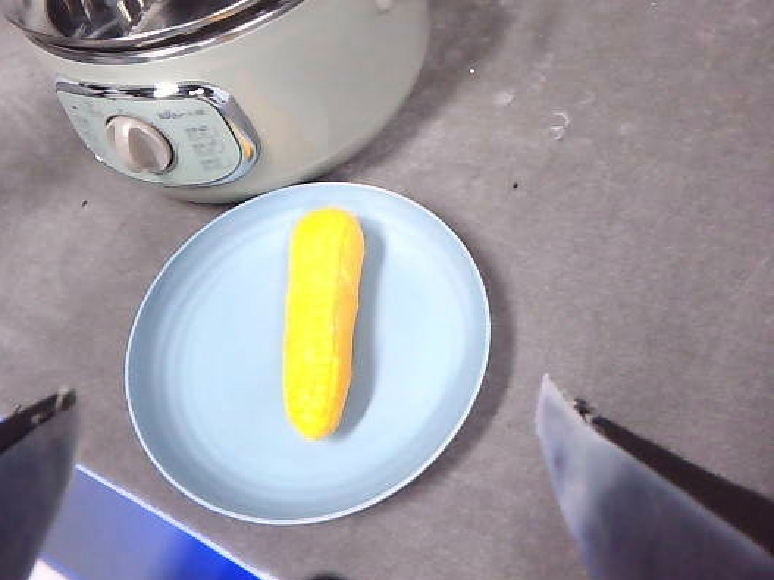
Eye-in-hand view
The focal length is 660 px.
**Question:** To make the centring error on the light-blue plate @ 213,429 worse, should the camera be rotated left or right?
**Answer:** right

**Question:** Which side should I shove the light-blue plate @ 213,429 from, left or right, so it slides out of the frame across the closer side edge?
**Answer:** right

